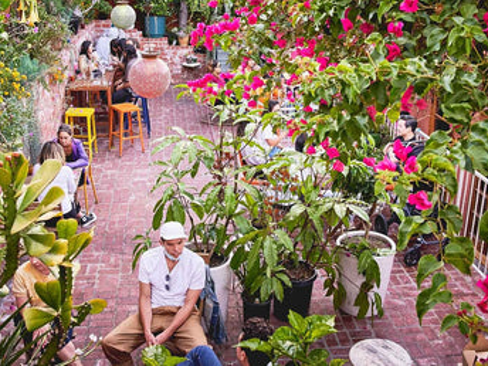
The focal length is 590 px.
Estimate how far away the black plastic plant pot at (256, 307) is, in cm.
499.2
